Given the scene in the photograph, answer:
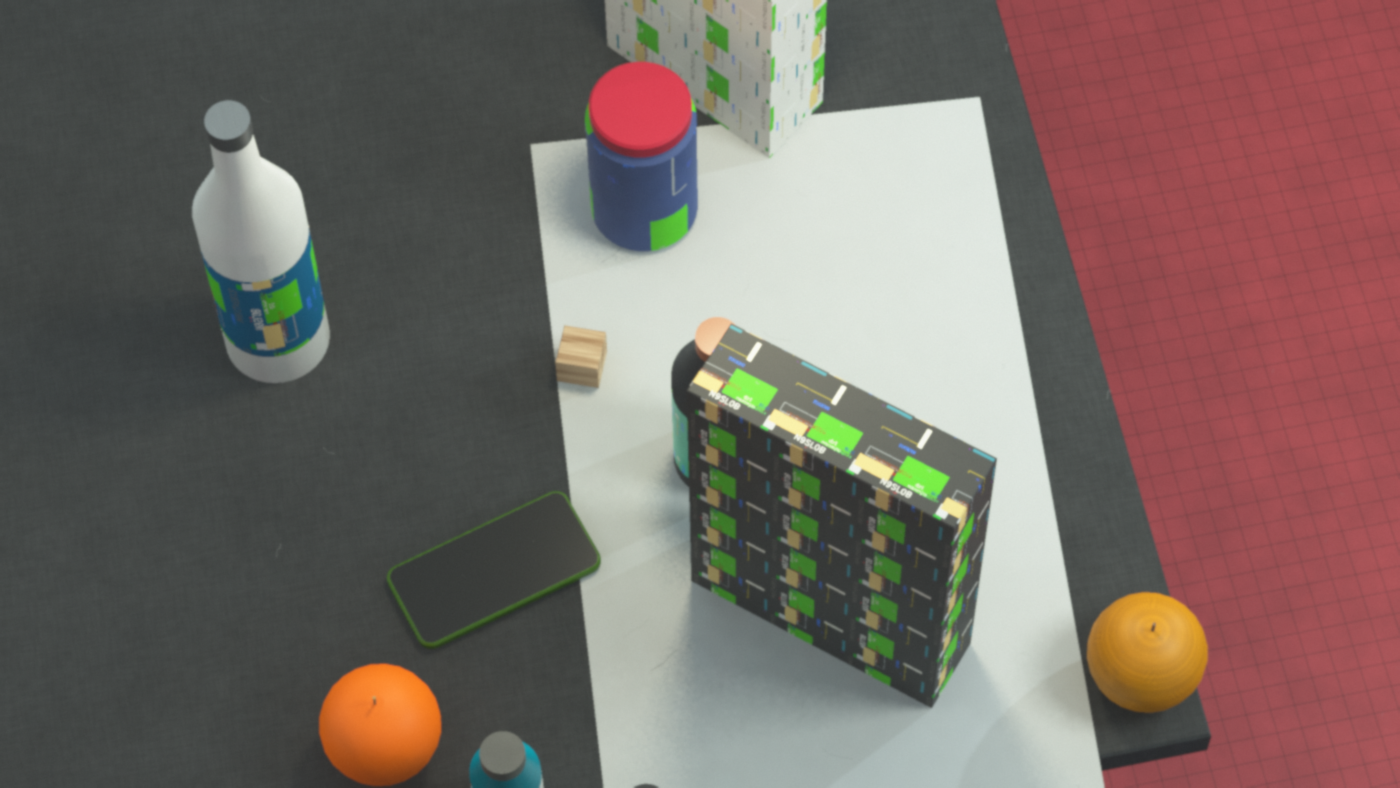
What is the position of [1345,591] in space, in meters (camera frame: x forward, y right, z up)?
(3.458, 0.606, -0.185)

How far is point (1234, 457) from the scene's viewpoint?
11.559 ft

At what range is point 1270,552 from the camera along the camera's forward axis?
3.477 meters

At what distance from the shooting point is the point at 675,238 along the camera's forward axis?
8.887 feet

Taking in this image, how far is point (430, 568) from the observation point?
2592 mm

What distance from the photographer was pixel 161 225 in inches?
107.56

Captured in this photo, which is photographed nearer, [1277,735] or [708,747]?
[708,747]

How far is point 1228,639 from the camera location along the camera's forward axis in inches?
135.28

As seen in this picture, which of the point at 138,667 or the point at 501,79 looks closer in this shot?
the point at 138,667

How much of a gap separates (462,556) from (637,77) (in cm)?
36.1

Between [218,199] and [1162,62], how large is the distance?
1492mm

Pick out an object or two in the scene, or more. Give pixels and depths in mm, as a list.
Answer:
- cube [581, 356]: 2643 mm
- box [835, 514]: 2368 mm

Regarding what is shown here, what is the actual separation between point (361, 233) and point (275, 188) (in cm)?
24.0

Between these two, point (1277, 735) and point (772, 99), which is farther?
point (1277, 735)

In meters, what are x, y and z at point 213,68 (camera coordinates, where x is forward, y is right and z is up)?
(2.795, -0.369, 0.247)

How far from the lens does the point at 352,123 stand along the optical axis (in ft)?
9.093

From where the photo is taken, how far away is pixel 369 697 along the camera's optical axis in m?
2.474

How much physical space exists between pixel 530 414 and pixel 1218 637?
1.011 meters
